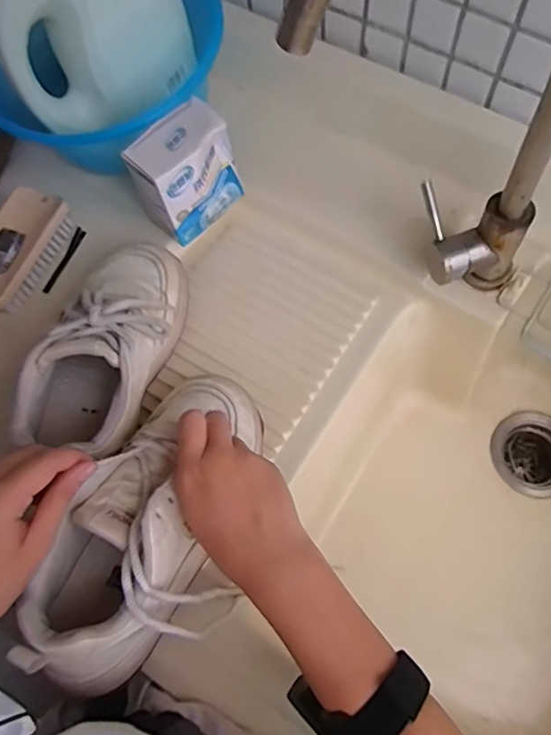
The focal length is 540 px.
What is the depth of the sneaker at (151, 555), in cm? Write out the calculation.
Opposite edges: (240, 386), (74, 693)
Real size across the view: about 25.5 cm
Size in the image = sqrt((240 - 74)^2 + (693 - 386)^2) = 349 px
Depth = focal length * real size / size in the image = 540 * 25.5 / 349 = 39.5 cm
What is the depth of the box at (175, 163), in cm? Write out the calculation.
Opposite edges: (144, 208), (228, 134)
Real size across the view: about 10.9 cm
Size in the image = sqrt((228 - 144)^2 + (208 - 134)^2) = 112 px
Depth = focal length * real size / size in the image = 540 * 10.9 / 112 = 52.6 cm
